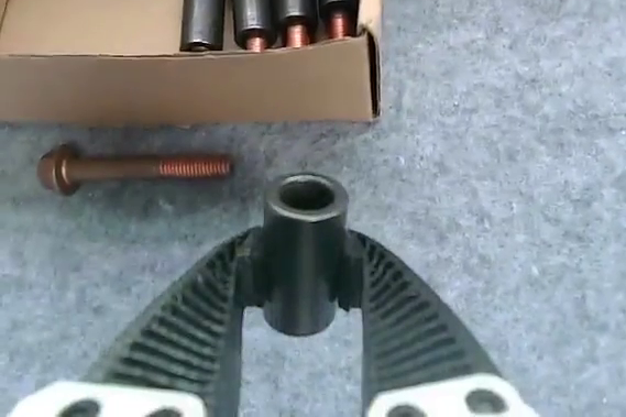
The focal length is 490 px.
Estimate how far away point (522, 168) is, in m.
0.205
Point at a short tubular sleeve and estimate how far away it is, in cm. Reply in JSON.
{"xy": [303, 253], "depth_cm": 10.8}
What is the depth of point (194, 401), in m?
0.075
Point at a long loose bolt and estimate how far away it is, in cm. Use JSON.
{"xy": [133, 167], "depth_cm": 20.3}
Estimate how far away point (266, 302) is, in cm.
11.8
